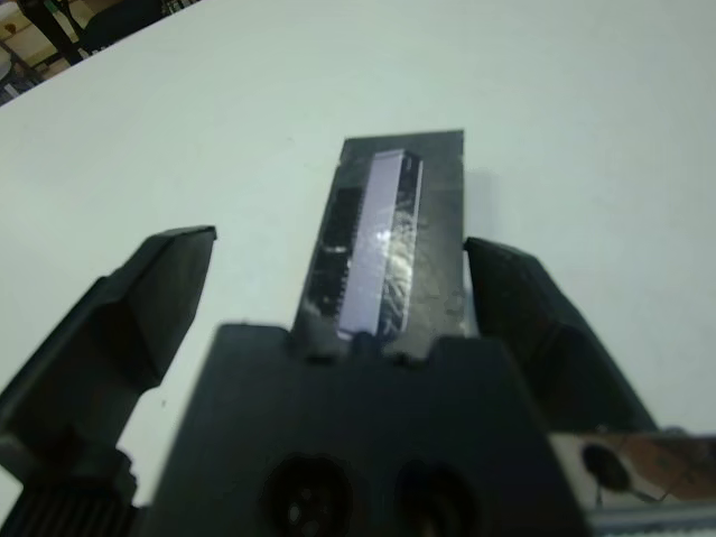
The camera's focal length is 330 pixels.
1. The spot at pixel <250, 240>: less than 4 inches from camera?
No
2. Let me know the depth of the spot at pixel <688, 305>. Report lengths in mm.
118 millimeters
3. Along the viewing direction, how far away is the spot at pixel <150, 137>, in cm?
26.4 centimeters
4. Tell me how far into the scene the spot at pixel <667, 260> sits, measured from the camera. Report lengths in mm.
128 millimeters
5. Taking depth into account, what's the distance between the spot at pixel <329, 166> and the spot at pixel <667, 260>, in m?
0.162 meters
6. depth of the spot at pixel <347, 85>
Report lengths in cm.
24.1 centimeters
